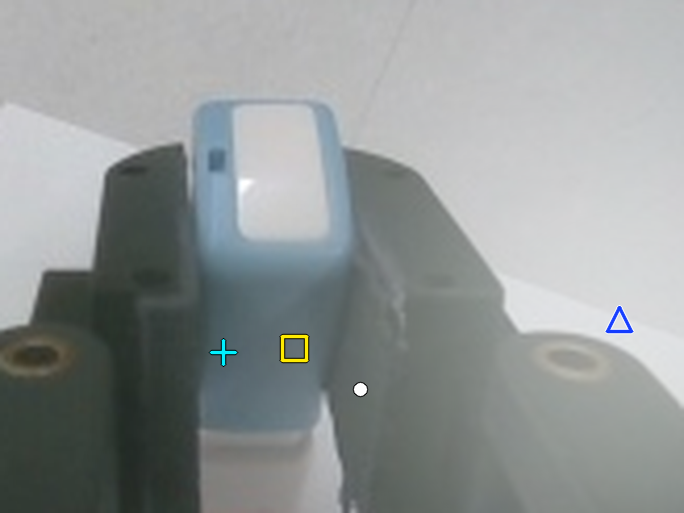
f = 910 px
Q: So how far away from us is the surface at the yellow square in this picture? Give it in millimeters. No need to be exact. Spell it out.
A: One hundred millimetres.
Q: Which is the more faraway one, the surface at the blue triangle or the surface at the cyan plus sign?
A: The surface at the blue triangle.
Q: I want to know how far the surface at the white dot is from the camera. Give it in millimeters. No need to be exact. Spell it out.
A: Ninety-three millimetres.
